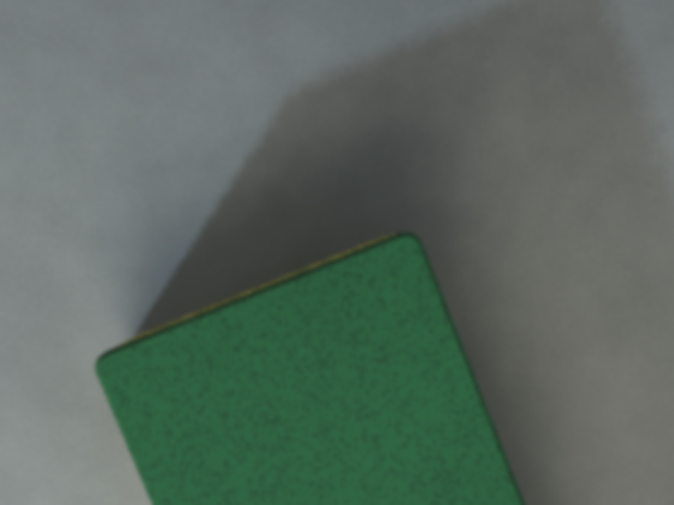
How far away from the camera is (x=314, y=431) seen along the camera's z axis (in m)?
0.205

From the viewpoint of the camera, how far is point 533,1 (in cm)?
24.2

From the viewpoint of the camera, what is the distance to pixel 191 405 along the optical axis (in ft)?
0.671

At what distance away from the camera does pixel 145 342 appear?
0.204 metres

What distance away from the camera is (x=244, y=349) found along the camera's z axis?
0.205 meters
